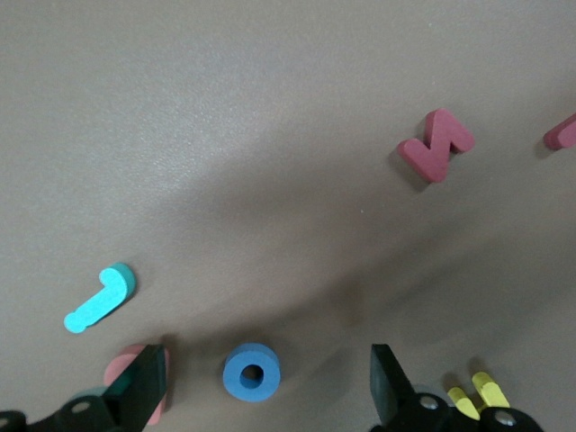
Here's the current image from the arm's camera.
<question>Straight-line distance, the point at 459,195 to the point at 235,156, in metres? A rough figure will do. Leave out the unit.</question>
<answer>0.10</answer>
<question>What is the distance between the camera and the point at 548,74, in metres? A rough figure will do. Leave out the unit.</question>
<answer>0.15</answer>
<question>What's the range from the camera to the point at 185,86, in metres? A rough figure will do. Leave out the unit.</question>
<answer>0.14</answer>
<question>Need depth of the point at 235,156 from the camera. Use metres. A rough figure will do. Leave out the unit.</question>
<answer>0.15</answer>
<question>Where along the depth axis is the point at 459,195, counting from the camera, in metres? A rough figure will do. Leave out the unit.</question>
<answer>0.15</answer>
